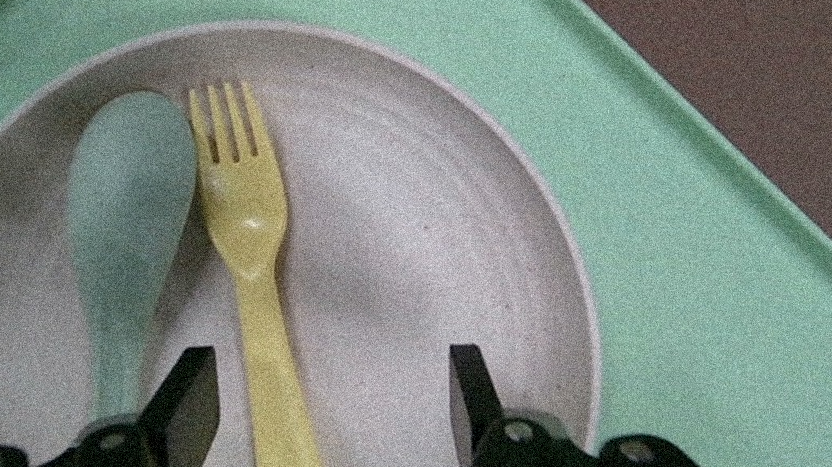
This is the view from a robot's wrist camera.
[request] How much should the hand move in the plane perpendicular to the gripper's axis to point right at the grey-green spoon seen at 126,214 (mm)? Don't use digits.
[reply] Left fifty-eight millimetres; up forty-one millimetres
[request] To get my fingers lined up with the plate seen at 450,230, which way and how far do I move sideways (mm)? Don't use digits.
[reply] Right thirty-six millimetres
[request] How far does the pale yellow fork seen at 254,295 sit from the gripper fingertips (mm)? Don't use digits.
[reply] Forty millimetres
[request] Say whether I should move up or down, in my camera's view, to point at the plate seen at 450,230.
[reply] Up
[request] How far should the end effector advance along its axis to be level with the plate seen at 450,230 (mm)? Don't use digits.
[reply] Forty millimetres
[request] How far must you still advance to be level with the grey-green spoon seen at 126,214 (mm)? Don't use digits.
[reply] Fifteen millimetres
